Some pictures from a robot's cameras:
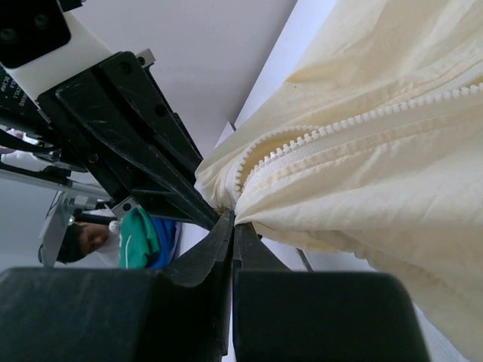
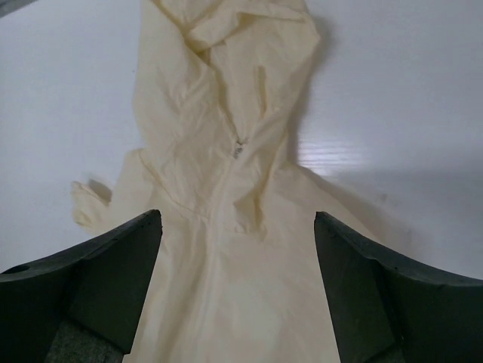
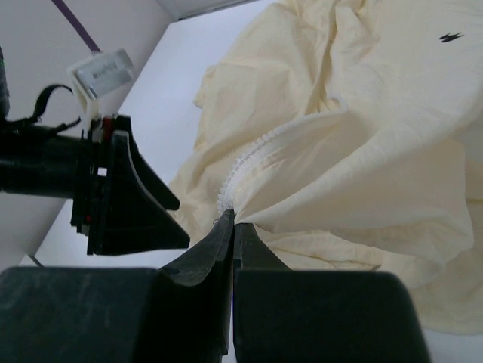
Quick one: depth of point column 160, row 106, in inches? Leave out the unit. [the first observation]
7.3

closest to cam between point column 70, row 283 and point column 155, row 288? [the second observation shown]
point column 70, row 283

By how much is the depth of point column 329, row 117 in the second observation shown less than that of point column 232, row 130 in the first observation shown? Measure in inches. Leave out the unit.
19.1

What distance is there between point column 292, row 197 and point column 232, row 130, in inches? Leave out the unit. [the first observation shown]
25.3

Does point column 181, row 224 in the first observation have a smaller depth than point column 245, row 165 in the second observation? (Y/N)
N

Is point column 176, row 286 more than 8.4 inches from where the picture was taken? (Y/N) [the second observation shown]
Y

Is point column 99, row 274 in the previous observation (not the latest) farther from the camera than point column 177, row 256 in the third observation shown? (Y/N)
N

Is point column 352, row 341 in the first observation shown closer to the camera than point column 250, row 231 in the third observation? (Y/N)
Y

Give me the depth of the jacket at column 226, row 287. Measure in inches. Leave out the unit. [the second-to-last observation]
13.5

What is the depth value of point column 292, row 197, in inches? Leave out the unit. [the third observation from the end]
5.3

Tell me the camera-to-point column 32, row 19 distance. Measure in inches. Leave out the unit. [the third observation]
24.8

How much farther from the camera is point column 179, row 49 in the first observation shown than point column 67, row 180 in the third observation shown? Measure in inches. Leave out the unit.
17.3

